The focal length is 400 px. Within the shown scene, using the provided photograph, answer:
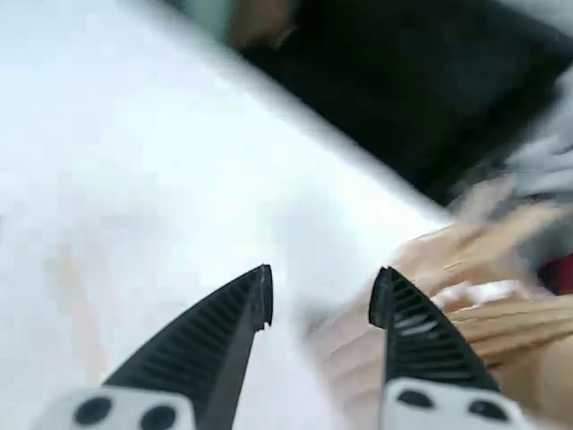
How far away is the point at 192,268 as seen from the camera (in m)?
0.329

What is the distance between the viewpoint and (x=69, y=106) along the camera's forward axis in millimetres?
375

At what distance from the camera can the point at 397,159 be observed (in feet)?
2.608

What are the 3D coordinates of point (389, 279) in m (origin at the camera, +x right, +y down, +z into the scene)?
(0.030, 0.020, 0.127)

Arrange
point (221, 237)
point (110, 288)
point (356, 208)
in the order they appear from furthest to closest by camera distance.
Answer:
point (356, 208) → point (221, 237) → point (110, 288)

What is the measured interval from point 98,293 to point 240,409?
132 mm

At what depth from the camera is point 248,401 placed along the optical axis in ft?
0.955

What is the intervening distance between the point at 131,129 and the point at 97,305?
0.173 metres

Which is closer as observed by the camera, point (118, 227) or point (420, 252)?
point (420, 252)

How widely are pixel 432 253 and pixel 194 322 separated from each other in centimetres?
15.5

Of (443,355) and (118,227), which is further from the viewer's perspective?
(118,227)

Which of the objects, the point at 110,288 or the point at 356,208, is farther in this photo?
the point at 356,208

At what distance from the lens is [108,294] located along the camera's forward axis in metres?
0.298

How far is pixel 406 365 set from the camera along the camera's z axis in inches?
3.37

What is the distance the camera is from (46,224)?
31.0 cm

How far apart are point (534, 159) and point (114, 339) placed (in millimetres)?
688

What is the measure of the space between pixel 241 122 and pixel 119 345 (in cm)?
25.3

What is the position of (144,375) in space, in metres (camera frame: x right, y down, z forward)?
(-0.030, 0.032, 0.082)

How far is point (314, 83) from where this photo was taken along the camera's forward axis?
0.808 meters

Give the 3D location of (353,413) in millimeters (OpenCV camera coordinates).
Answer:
(41, 139, 284)

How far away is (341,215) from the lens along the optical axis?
0.408 meters

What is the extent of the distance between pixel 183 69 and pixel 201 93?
0.040m

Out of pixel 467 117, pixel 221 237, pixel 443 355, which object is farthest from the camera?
pixel 467 117
